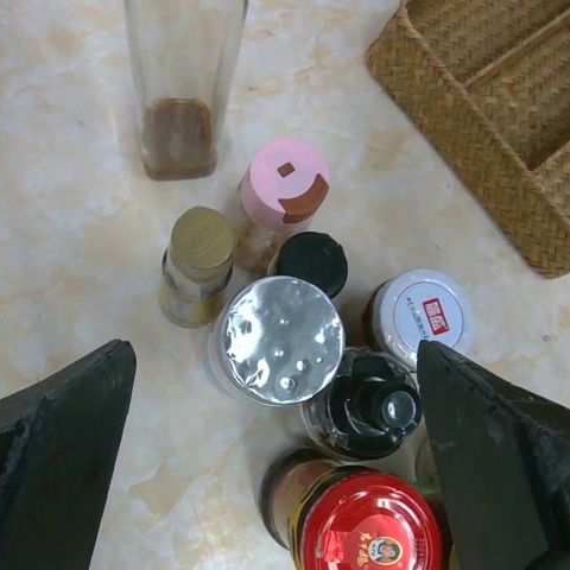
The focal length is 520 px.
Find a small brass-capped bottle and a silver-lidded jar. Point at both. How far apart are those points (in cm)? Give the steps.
Small brass-capped bottle: at (202, 244), depth ≈ 22.6 cm
Silver-lidded jar: at (278, 339), depth ≈ 22.5 cm
Difference across the image ≈ 5.3 cm
Depth difference = 22.6 - 22.5 = 0.1 cm
Total distance = √(difference across the image² + depth difference²) = √(5.3² + 0.1²) = 5.3 cm
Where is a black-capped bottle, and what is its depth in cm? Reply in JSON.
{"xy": [311, 260], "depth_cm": 28.4}
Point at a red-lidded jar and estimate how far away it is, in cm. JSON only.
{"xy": [372, 536], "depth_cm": 22.9}
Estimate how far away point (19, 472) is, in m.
0.083
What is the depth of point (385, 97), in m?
0.440
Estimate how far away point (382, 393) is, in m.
0.239
